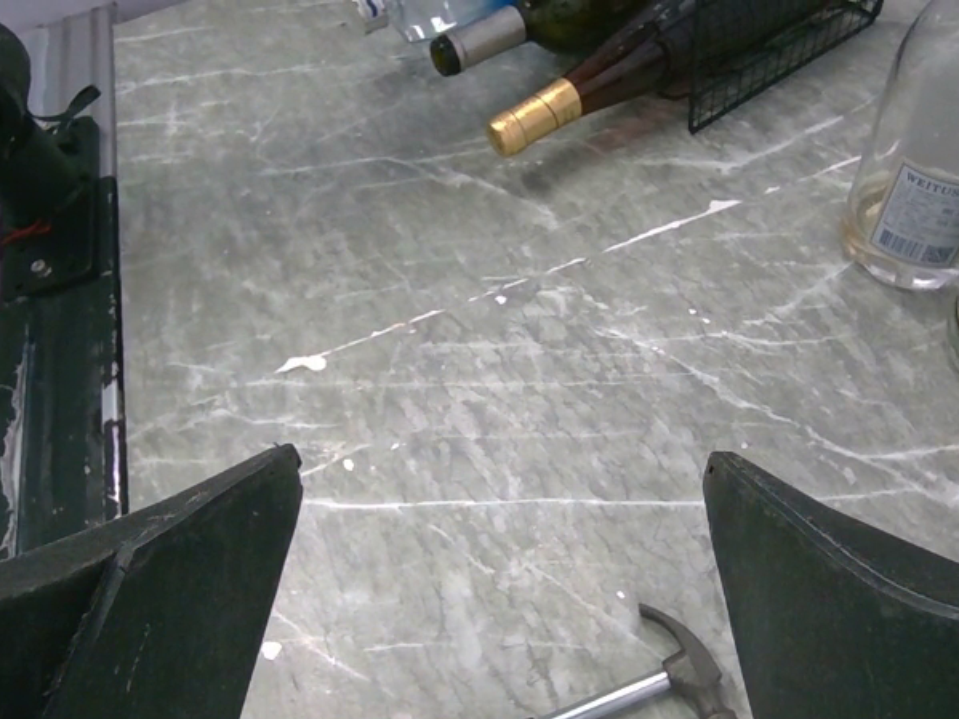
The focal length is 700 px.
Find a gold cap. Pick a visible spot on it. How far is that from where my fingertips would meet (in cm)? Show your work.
Where the fingertips would meet: pixel (498, 468), depth ≈ 14.9 cm
Gold cap: pixel (553, 108), depth ≈ 47.0 cm
Ahead = object depth - fingertip depth = 47.0 - 14.9 = 32.1 cm
Right of the fingertips ≈ 2.5 cm
Down from the fingertips ≈ -20.4 cm
Distance = √(ahead² + right² + down²) = √(32.1² + 2.5² + (-20.4)²) = 38.1 cm
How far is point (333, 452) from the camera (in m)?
0.413
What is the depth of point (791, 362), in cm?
40.3
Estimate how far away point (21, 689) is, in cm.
6.9
